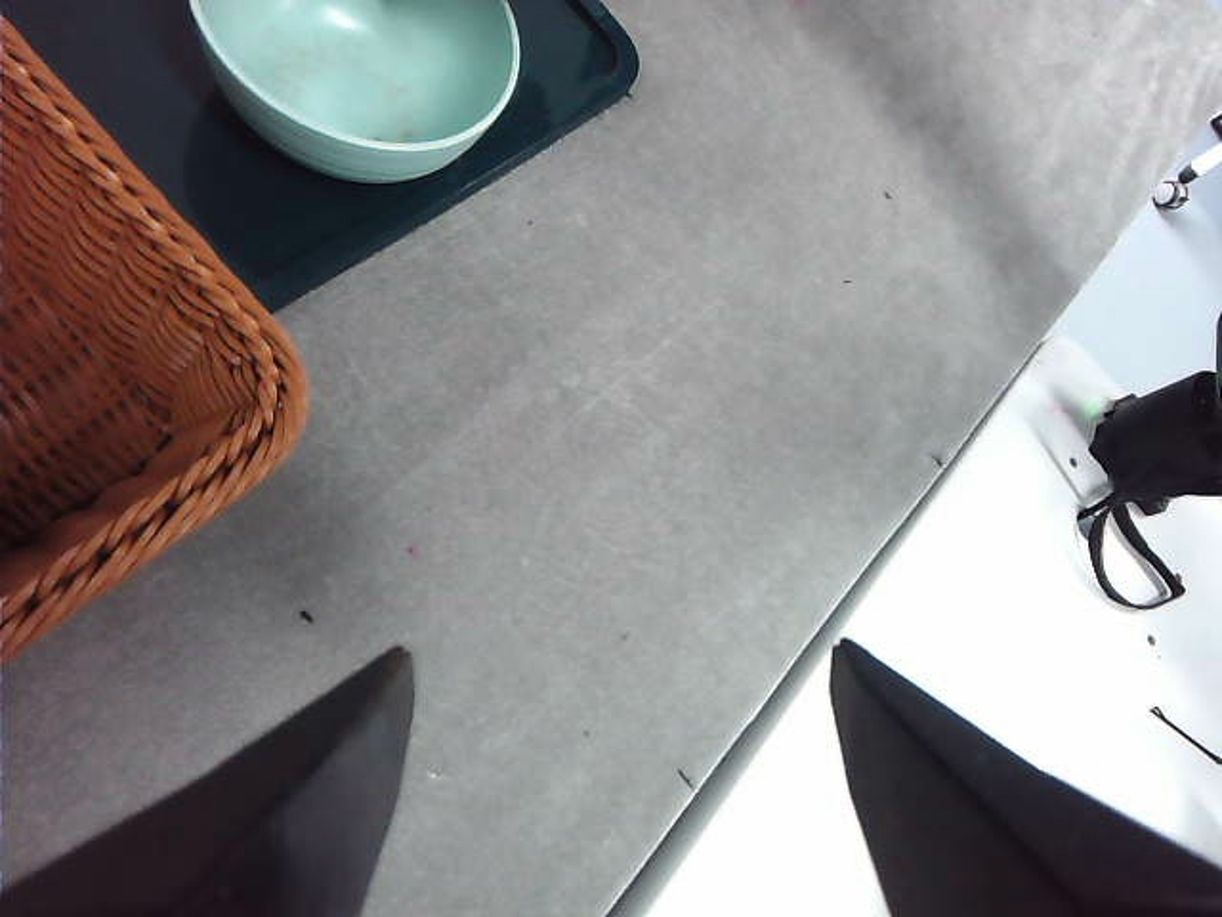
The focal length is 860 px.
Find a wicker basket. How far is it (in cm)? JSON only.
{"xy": [155, 386], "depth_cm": 29.3}
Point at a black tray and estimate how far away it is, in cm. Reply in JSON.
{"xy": [287, 224], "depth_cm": 34.6}
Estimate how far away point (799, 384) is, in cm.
43.4
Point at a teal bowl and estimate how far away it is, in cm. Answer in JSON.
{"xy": [375, 90], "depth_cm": 38.0}
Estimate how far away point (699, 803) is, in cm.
34.5
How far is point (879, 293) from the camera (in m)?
0.478
